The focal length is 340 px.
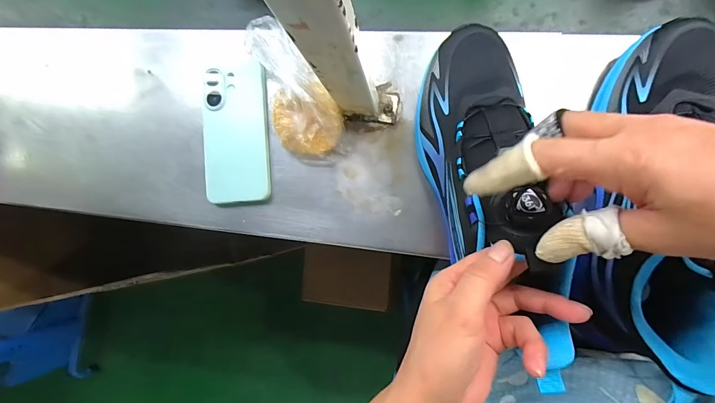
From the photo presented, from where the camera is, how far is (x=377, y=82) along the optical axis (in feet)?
1.228

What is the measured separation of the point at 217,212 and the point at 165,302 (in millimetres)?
910

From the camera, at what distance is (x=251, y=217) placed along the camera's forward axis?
1.298 ft

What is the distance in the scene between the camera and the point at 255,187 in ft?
1.269

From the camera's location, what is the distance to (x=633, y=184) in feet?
0.529

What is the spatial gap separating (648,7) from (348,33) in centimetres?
34.6

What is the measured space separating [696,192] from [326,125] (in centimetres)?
27.9

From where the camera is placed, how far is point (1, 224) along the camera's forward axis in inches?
32.70

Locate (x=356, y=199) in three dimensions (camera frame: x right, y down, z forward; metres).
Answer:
(-0.002, -0.003, 0.377)

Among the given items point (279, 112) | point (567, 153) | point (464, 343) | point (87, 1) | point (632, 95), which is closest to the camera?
point (567, 153)

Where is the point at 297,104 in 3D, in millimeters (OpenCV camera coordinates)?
(-61, -98, 346)

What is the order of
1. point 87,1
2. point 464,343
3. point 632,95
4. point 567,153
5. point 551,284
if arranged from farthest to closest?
1. point 87,1
2. point 632,95
3. point 551,284
4. point 464,343
5. point 567,153

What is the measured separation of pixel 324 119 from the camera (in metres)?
0.347

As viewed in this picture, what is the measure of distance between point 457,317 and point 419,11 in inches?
13.48

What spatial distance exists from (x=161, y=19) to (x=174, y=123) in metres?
0.159

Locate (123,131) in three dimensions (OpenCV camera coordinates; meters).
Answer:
(-0.295, -0.088, 0.430)

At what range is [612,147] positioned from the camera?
0.167 metres

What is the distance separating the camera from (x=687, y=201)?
0.487 feet

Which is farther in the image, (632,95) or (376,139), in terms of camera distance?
(376,139)

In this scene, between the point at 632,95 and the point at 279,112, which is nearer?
the point at 632,95

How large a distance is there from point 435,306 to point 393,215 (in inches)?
6.24

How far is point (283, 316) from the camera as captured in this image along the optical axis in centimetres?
124.6

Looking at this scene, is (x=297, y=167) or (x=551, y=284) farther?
(x=297, y=167)
